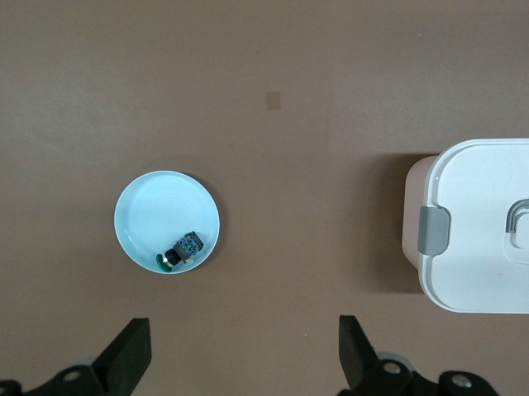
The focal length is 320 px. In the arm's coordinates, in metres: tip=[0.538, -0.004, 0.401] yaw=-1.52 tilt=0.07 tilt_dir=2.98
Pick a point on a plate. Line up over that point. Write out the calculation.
Plate: pixel (164, 205)
Where the gripper would land: (264, 199)
Error right in the image ~ -0.181 m
Error up in the image ~ -0.007 m
Image right, in the arm's axes = (cos(yaw), sin(yaw)) = (cos(-1.52), sin(-1.52)) = (0.051, -0.999)
Image up, in the arm's axes = (-sin(yaw), cos(yaw)) = (0.999, 0.051)
Move = error right * image right + error up * image up = -0.181 * (0.051, -0.999) + (-0.007) * (0.999, 0.051) = (-0.016, 0.180) m
Goal = tip + move = (0.538, -0.004) + (-0.016, 0.180) = (0.522, 0.176) m
Distance to move = sqrt((-0.016)**2 + 0.180**2) = 0.181 m
Already lined up (within 0.02 m)? 0.181 >= 0.02, so no
